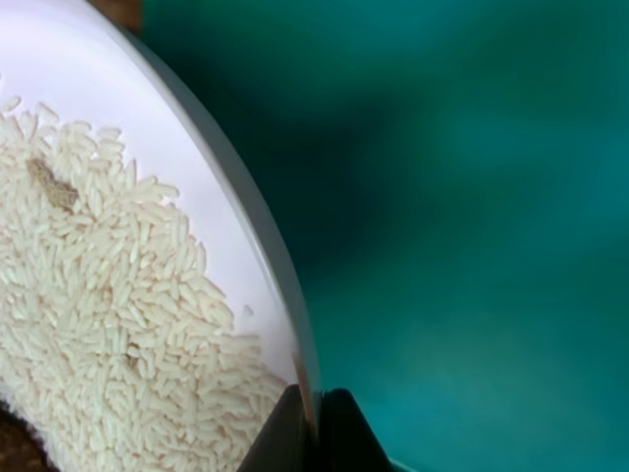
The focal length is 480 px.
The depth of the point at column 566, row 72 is five inches.
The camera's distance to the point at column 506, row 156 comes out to six inches.
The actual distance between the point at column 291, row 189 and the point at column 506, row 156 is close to three inches.
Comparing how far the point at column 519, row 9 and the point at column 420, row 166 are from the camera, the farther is the point at column 420, row 166.
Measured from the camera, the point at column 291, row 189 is seven inches away.
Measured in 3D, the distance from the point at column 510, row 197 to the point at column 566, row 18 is two inches.
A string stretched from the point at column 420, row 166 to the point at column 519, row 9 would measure two inches.
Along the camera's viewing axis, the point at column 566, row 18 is five inches out.
